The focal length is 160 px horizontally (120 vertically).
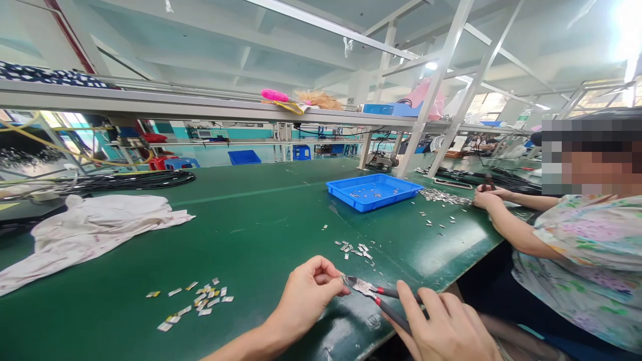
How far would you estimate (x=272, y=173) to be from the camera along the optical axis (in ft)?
3.103

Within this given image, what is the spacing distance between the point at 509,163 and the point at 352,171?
7.082 ft

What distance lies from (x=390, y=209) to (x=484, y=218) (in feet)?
1.041

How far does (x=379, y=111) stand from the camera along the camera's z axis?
26.03 inches

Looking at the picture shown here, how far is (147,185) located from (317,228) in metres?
0.878

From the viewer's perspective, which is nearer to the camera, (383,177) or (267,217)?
(267,217)

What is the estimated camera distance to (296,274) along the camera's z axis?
0.225 metres

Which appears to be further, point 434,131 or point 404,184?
point 434,131

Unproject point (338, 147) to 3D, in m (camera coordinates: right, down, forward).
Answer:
(0.558, -1.430, 5.092)

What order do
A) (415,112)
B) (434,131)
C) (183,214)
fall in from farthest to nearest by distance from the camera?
(434,131) > (415,112) > (183,214)

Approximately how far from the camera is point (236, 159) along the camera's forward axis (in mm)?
2891

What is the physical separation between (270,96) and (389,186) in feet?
2.386

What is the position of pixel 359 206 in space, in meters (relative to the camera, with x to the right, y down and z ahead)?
(0.133, 0.125, 0.552)

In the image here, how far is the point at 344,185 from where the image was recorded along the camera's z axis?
28.49 inches

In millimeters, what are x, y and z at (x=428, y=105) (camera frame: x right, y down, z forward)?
(458, -429, 668)

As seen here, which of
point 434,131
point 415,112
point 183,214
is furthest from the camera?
point 434,131

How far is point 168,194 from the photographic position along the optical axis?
25.17 inches

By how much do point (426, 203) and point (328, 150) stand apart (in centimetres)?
473.2

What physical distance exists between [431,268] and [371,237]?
144 millimetres

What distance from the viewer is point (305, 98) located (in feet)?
1.646

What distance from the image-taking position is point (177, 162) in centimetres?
224.0

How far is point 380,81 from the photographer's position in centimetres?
83.8
